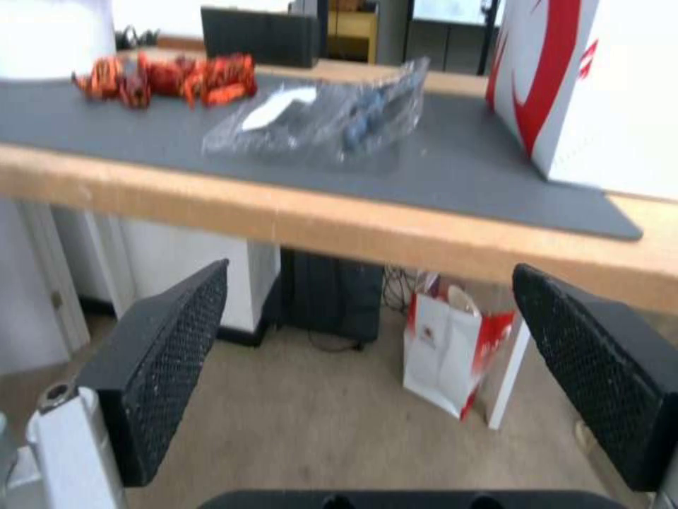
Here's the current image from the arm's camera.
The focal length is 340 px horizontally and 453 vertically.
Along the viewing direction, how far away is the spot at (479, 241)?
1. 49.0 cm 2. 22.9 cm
2. 22.9 cm
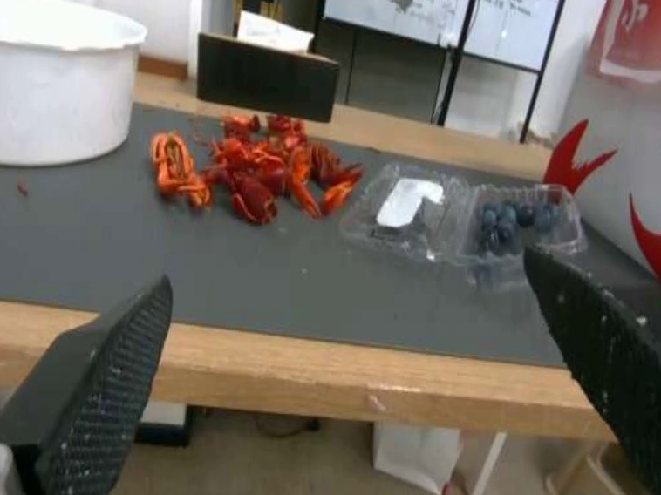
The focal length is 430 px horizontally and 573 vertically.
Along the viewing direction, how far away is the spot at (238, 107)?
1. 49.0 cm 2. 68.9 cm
2. 68.9 cm
